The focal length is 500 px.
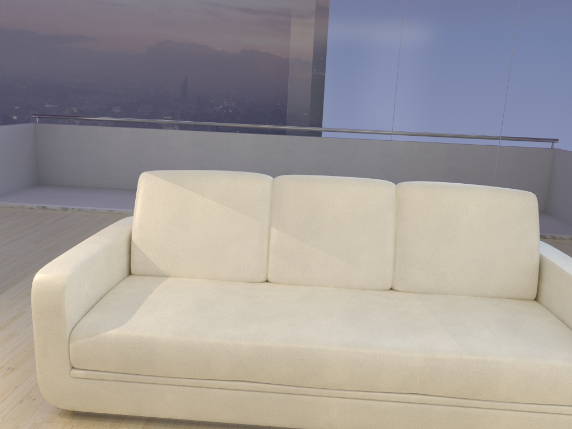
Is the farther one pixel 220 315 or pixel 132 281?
pixel 132 281

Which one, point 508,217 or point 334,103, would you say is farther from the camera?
point 334,103

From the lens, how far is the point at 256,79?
10.6 metres

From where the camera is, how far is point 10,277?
3201 mm

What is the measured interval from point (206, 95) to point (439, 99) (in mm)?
6308

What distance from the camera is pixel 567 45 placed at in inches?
173

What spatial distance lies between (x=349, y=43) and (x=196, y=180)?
2774mm

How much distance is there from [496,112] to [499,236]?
2745mm

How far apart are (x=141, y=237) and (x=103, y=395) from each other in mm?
724

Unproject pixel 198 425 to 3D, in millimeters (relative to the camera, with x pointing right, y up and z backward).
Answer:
(-327, -790, -1855)

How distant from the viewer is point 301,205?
7.43 feet

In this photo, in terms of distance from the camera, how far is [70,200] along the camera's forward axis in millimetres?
5312

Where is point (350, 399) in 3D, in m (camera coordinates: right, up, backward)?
(0.23, -0.66, -1.77)

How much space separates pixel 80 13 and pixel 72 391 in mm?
8038

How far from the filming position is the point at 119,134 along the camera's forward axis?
5919 millimetres

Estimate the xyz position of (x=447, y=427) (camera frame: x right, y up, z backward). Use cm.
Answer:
(57, -76, -177)

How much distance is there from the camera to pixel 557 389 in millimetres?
1697

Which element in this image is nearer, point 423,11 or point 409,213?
point 409,213

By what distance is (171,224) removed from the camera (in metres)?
2.27

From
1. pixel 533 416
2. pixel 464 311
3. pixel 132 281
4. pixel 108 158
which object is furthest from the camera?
pixel 108 158

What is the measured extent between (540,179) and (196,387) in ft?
13.3

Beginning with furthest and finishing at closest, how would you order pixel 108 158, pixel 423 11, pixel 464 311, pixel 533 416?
pixel 108 158 → pixel 423 11 → pixel 464 311 → pixel 533 416

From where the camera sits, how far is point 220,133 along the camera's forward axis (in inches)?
230
